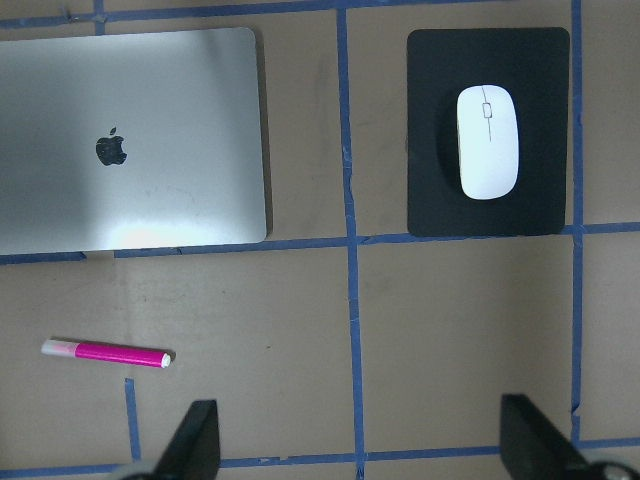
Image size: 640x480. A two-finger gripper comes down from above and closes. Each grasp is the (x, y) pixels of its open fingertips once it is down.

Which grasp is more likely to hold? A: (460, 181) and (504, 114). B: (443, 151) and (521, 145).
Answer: B

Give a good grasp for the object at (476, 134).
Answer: [[443, 147], [521, 139]]

